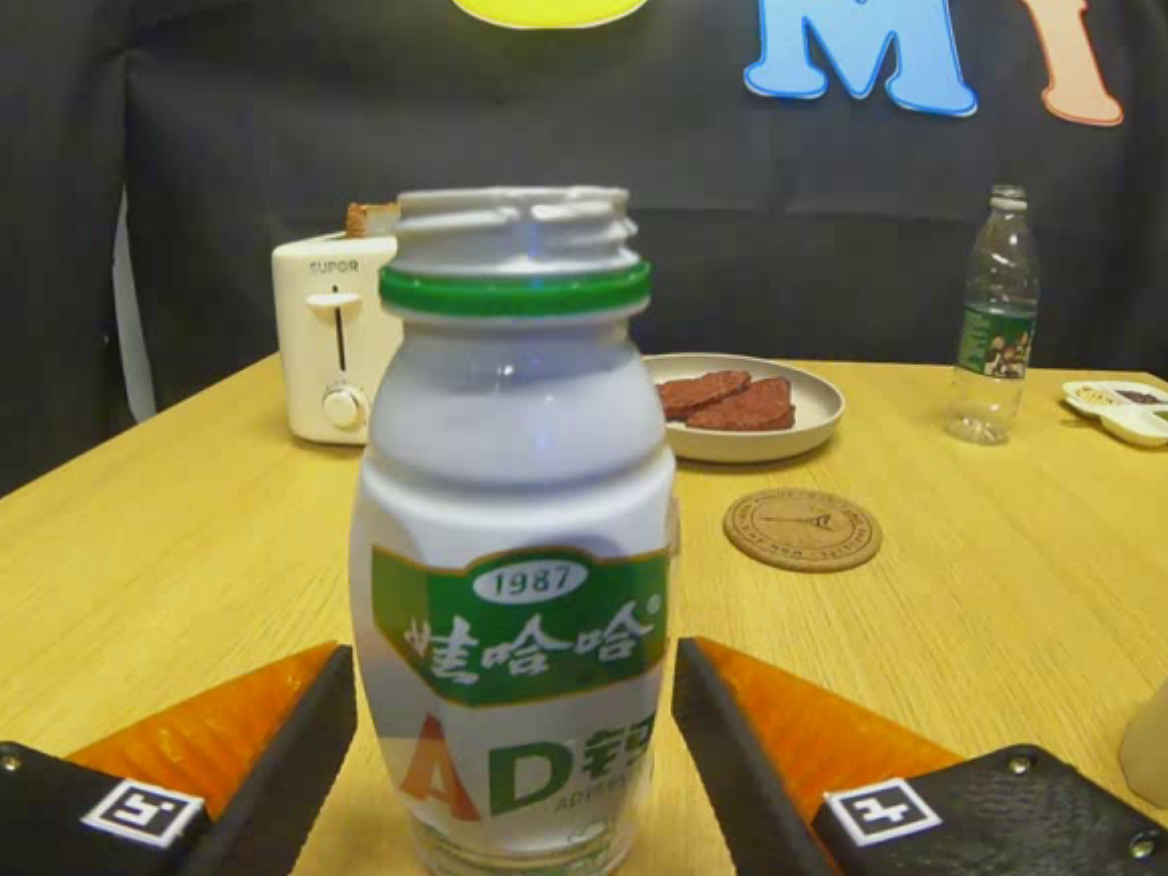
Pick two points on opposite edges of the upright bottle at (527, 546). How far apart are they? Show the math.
Actual size ≈ 5.3 cm
Edges: (351, 546), (675, 546)
Size in pixels = 675 - 351 = 324 px
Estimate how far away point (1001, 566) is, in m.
0.258
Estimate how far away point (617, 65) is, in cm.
69.7
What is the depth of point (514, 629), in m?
0.093
